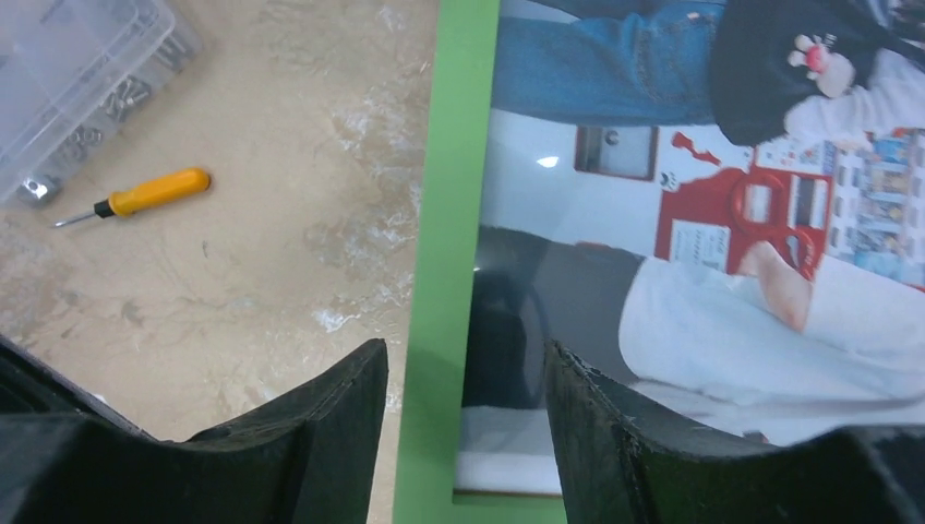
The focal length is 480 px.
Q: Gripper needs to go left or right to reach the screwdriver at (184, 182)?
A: left
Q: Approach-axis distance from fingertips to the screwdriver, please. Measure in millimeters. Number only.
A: 192
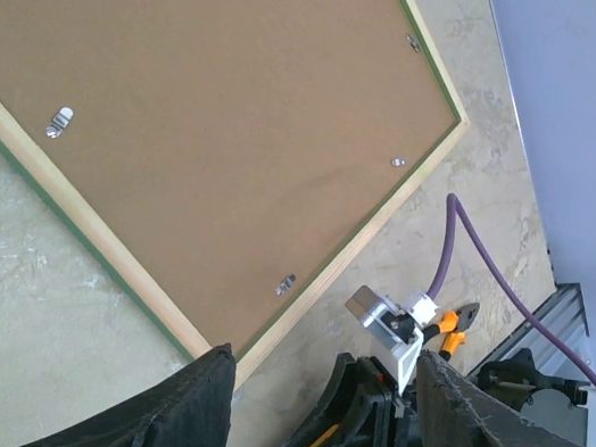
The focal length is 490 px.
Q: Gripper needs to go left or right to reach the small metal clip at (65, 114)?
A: left
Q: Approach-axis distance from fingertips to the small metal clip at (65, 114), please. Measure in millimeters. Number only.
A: 213
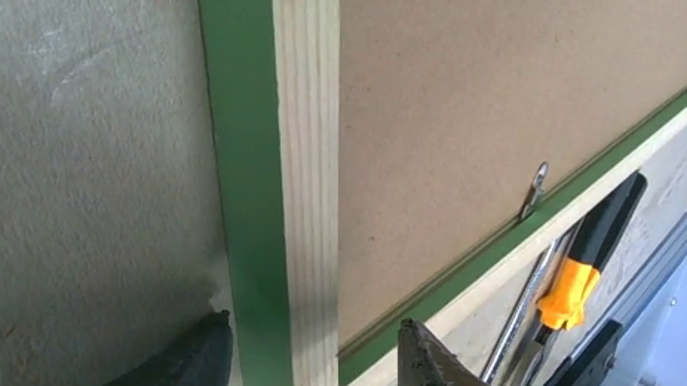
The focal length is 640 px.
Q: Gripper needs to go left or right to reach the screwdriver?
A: right
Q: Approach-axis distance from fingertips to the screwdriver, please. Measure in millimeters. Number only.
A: 128
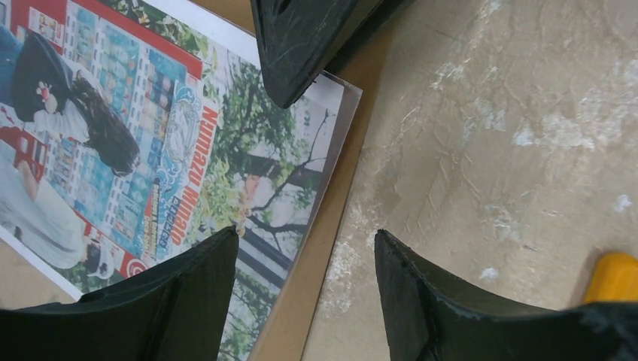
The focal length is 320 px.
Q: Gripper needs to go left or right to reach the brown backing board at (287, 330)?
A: left
